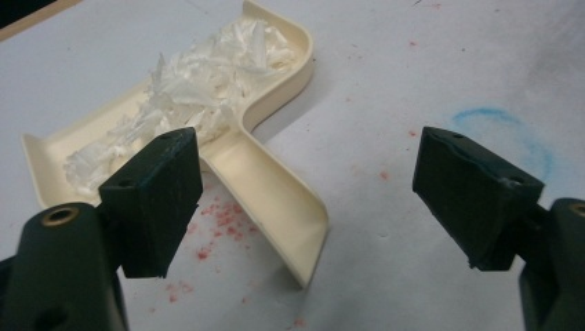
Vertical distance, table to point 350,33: 0 centimetres
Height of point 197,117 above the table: 2 centimetres
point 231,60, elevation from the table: 2 centimetres
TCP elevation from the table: 4 centimetres
